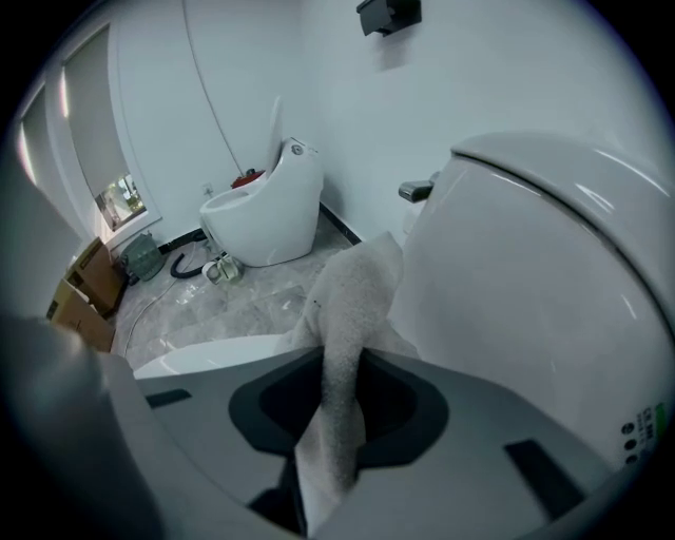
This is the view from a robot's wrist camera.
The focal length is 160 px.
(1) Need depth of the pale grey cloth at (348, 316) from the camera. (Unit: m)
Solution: About 0.094 metres
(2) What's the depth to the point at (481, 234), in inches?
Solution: About 3.5 inches
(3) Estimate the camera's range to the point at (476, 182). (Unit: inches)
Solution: About 3.3 inches
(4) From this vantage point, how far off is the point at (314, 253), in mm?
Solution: About 964 millimetres
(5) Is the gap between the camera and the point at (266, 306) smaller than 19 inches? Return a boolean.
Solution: False
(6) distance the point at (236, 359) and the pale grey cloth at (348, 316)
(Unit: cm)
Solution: About 14.5 centimetres
